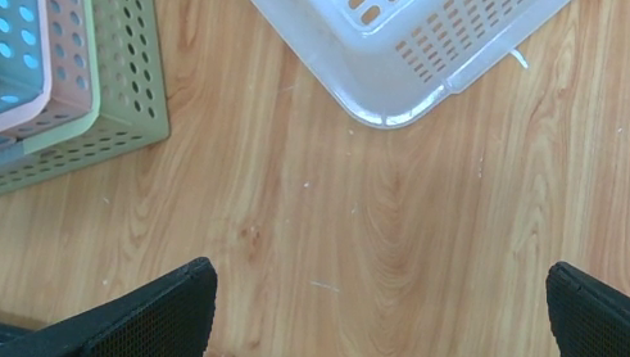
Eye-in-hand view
For point (166, 8) versus point (603, 306), the deeper object is point (166, 8).
Of point (291, 186) and point (512, 215), the more distant from the viewpoint is point (291, 186).
The depth of point (312, 325) is 37.1 centimetres.
The z-distance from the camera to point (372, 156) is 37.3 centimetres.
From where the picture was taken, point (340, 181) is about 38.0 centimetres away.
The real-world distance between point (512, 215) and point (291, 186) is approximately 15.2 centimetres.
